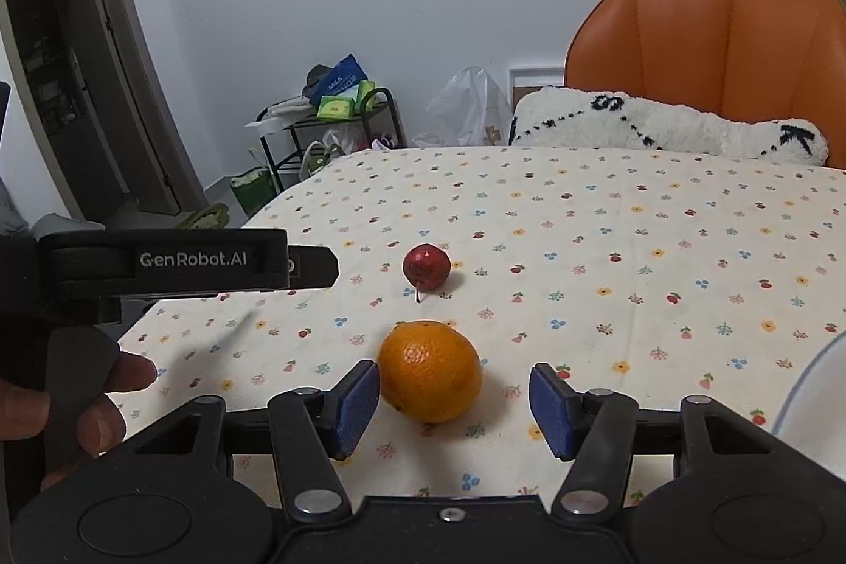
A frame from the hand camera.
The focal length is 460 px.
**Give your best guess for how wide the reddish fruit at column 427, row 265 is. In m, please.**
Approx. 0.025 meters.

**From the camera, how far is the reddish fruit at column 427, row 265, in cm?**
Approx. 24.5 centimeters.

